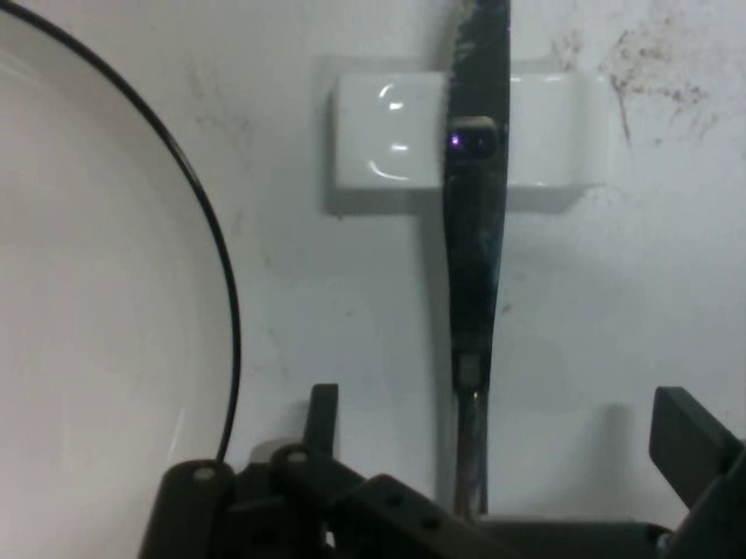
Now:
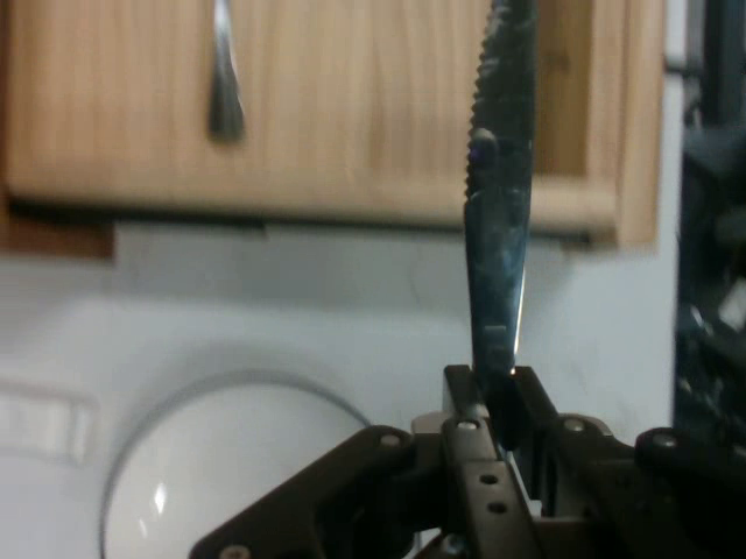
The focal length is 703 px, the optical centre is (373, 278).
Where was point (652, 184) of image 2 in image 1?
out of view
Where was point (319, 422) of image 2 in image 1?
[19, 123]
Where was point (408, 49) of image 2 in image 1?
out of view
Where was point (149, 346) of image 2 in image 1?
out of view
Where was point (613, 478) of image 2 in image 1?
on the gripper
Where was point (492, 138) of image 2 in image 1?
moved
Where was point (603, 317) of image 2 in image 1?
out of view
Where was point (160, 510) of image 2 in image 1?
out of view
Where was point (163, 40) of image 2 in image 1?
out of view
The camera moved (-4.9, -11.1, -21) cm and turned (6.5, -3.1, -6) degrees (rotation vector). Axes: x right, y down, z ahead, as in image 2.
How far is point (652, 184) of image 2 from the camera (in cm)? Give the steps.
Match in image 1: out of view, so can't triangulate
Depth ≈ 29.3 cm
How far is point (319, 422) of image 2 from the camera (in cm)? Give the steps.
Match in image 1: (19, 123)
Lens distortion: small
With the camera's turn undone = (19, 123) rotated by (-6.5, 3.1, 6) degrees = (85, 175)
Shift in y = 175 - 422 = -247 px
Pixels from centre = 175 - 278 = -103 px
Depth = (focal length · move down - pixels from centre · move ahead) / shift = (703 · (-11.1) - (-103) · (-21)) / (-247) = (-7803.3 - 2163) / (-247) = -9966.3 / (-247) = 40.3 cm
